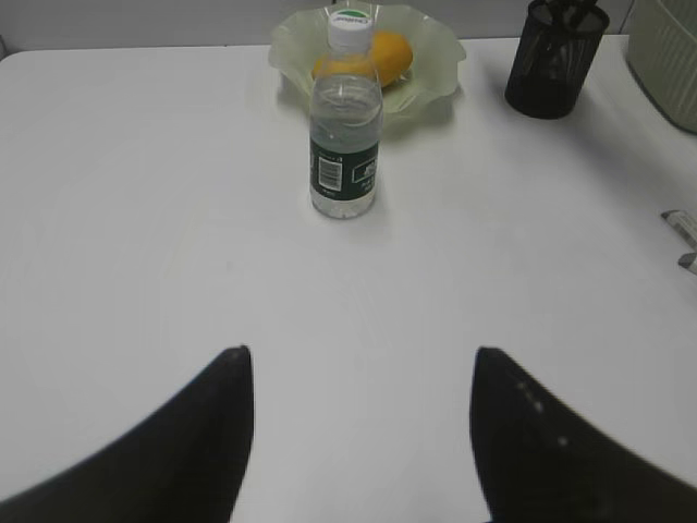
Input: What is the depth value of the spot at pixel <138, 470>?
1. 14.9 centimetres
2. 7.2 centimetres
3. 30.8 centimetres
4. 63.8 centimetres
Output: 2. 7.2 centimetres
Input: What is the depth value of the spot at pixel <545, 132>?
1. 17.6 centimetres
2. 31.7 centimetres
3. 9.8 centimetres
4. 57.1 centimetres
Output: 4. 57.1 centimetres
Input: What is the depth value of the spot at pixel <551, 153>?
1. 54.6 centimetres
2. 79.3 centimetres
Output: 1. 54.6 centimetres
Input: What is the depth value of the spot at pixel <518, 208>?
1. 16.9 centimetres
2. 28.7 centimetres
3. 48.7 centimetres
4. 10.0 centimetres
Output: 3. 48.7 centimetres
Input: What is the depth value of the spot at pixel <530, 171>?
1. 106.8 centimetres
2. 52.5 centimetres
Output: 2. 52.5 centimetres
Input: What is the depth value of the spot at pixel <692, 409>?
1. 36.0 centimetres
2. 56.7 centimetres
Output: 1. 36.0 centimetres
